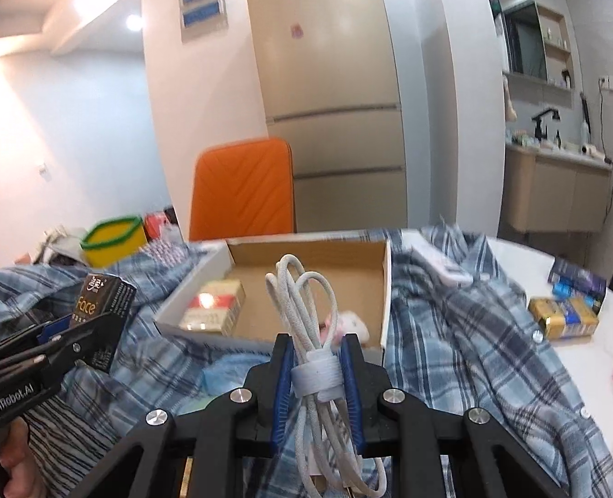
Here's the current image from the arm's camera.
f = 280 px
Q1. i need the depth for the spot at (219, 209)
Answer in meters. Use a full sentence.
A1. The estimated depth of the spot at (219, 209) from the camera is 0.766 meters.

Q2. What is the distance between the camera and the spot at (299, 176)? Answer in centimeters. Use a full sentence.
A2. The z-distance from the camera to the spot at (299, 176) is 110.7 centimeters.

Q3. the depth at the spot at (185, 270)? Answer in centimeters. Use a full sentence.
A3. The estimated depth of the spot at (185, 270) from the camera is 45.0 centimeters.

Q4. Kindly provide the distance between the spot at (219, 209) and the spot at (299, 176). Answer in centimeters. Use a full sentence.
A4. A straight line from the spot at (219, 209) to the spot at (299, 176) would be 44.2 centimeters long.

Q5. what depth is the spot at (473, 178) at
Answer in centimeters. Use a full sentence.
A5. The range from the camera to the spot at (473, 178) is 104.9 centimeters.

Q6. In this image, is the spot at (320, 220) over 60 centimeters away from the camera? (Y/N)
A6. Y

